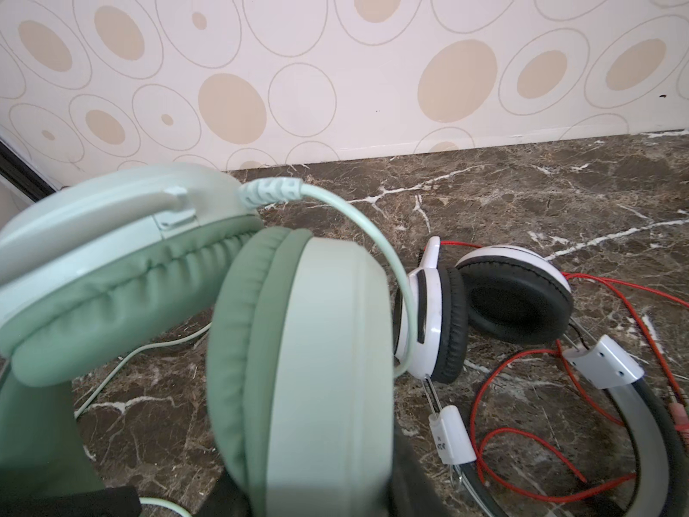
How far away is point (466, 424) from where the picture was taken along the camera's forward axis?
280 millimetres

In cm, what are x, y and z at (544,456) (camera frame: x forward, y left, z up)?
(26.4, -17.0, -15.8)

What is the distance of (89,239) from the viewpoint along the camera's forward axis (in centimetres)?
8.9

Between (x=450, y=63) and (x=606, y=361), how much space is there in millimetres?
364

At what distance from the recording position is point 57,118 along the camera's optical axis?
0.439m

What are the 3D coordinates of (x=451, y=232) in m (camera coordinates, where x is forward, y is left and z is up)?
(0.400, -0.141, 0.033)

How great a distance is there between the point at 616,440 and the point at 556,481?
2.55 inches

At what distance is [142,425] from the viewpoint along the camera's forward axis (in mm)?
293

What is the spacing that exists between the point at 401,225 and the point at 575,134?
0.319 meters

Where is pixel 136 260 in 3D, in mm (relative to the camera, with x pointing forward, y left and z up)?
(94, 71, -1)

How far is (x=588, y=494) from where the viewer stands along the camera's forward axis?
24.1 centimetres

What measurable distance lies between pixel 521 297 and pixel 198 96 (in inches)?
19.07

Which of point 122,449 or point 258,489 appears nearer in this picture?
point 258,489

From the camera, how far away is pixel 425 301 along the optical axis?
0.246 metres

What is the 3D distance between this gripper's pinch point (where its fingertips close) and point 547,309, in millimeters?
232

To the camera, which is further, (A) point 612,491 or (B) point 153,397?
(B) point 153,397

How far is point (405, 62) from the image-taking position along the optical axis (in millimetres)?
399

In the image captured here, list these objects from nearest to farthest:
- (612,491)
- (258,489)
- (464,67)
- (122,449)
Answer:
(258,489), (612,491), (122,449), (464,67)

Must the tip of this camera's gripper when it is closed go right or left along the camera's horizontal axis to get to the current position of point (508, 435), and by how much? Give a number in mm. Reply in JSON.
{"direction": "right", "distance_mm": 154}

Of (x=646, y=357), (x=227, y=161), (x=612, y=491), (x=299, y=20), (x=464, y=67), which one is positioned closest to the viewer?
(x=612, y=491)

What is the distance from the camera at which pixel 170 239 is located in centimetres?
9.9

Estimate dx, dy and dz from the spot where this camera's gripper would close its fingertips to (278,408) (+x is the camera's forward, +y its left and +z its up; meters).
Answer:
(-0.032, 0.006, 0.019)

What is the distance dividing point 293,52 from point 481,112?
0.289m

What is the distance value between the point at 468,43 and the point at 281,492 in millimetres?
477

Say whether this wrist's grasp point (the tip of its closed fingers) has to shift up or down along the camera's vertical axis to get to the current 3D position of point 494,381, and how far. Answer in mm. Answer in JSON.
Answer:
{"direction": "down", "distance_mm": 64}

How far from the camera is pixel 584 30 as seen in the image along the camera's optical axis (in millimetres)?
376

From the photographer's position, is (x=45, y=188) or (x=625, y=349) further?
(x=45, y=188)
